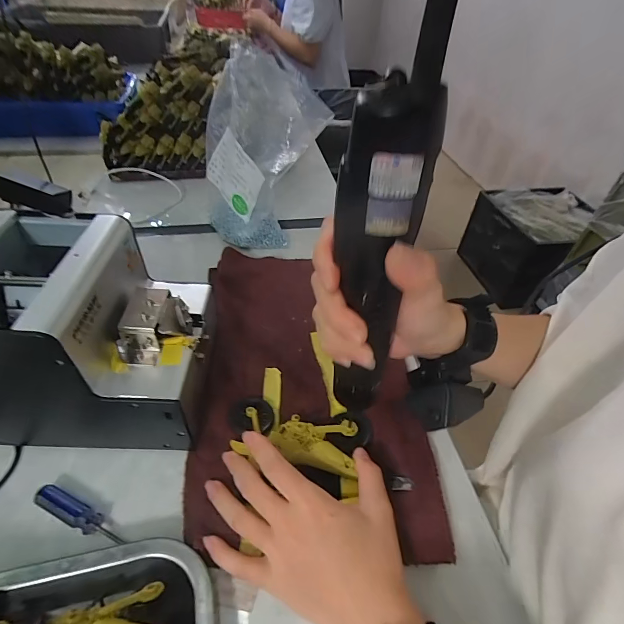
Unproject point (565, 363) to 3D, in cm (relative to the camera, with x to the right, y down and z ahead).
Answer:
(17.9, 3.7, 26.5)

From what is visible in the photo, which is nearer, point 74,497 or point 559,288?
point 74,497

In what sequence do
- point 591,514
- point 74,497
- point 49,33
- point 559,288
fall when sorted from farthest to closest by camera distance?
point 559,288, point 49,33, point 74,497, point 591,514

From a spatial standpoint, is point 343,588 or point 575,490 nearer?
point 575,490

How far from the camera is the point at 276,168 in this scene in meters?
0.441

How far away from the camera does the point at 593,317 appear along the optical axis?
9.66 inches

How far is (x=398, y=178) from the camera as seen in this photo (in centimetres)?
15.7

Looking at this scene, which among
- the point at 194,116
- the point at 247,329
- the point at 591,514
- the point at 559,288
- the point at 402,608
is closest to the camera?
the point at 591,514

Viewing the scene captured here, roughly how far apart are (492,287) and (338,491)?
1.422 meters

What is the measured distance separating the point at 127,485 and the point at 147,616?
3.70 inches

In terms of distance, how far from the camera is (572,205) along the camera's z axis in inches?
64.12

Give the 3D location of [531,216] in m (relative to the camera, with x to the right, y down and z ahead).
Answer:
(0.896, -0.387, 1.544)

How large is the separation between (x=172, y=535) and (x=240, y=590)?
62 millimetres

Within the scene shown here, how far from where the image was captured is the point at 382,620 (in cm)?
20.2

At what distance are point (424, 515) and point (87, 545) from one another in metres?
0.241

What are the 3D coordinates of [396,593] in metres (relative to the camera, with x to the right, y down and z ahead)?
(0.049, 0.163, 0.211)

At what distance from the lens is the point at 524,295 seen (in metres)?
1.439

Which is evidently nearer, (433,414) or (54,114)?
(433,414)

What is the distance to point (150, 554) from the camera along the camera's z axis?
24.1 centimetres

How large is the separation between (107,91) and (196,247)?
450 mm

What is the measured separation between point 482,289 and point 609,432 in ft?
4.851

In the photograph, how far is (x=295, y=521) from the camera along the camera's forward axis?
0.239 m

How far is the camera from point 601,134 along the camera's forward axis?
61.24 inches
